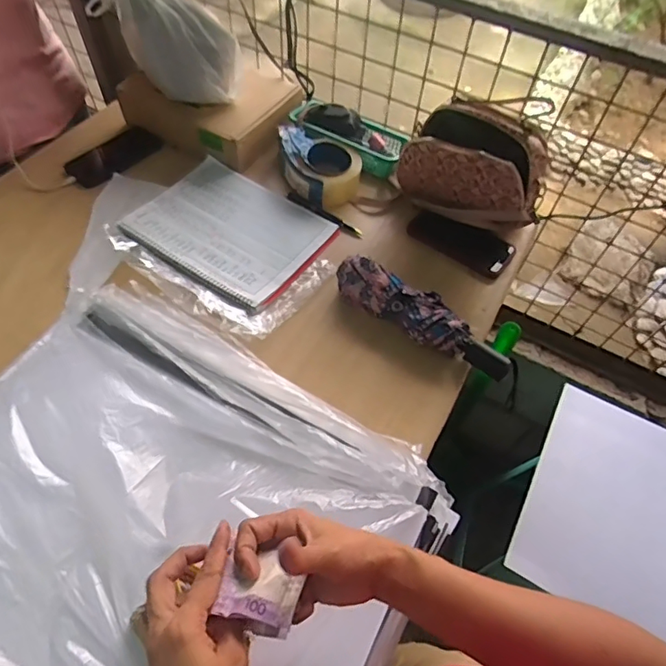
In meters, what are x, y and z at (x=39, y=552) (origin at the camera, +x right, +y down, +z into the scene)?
(-0.290, 0.217, 0.500)

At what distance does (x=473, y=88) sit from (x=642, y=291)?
2035 millimetres

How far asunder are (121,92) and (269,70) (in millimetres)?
286

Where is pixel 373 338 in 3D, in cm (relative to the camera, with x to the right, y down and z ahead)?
(6.0, 0.8, 73.9)

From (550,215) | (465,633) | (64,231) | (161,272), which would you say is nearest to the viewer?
(465,633)

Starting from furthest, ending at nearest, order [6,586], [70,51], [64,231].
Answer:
[70,51], [64,231], [6,586]

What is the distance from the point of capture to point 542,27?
0.685 meters

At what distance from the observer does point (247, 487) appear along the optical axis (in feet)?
1.746

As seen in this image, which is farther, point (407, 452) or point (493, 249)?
point (493, 249)

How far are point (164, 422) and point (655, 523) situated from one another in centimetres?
89.3

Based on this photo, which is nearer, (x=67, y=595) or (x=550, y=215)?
(x=67, y=595)

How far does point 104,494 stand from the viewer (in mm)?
530

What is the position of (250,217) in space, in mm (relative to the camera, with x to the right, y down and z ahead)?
(-139, -195, 852)

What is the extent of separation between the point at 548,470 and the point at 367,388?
18.31 inches

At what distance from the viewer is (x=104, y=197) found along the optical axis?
0.879m

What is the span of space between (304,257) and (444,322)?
25.1 centimetres

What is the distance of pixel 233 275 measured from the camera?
775 millimetres

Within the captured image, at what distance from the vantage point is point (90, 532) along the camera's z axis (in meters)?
0.514

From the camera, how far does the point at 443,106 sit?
2.646ft

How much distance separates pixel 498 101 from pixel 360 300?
16.09 inches

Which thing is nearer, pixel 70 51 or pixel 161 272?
pixel 161 272

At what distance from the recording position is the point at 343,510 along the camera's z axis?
511 mm

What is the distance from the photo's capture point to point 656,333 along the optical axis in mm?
2293
